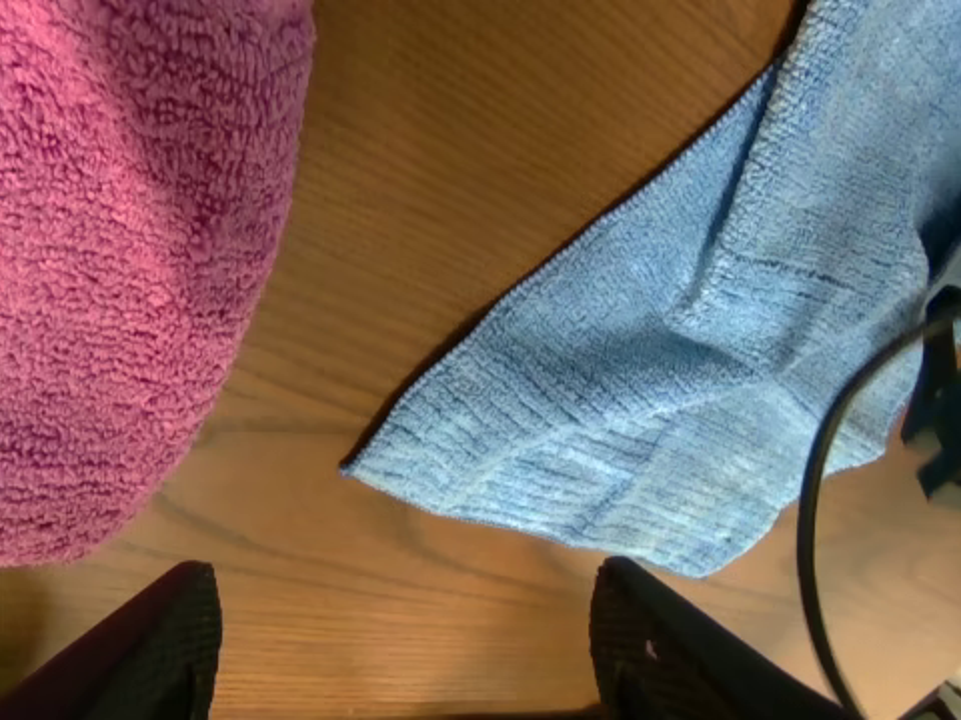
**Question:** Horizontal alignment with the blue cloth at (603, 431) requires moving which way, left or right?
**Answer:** right

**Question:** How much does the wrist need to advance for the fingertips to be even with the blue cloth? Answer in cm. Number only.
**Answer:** 18.3

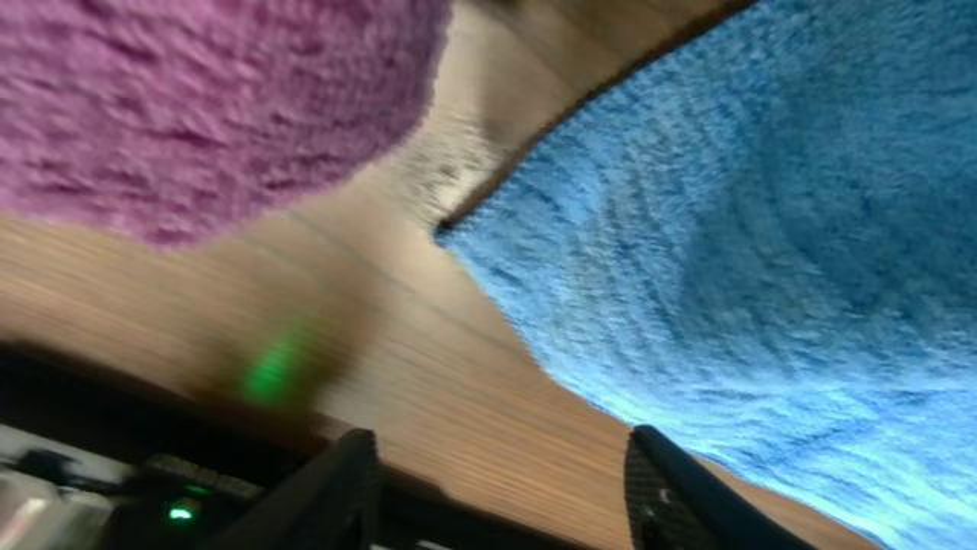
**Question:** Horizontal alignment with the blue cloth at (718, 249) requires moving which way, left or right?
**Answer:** right

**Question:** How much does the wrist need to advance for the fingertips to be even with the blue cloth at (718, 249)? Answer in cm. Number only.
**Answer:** 2.8

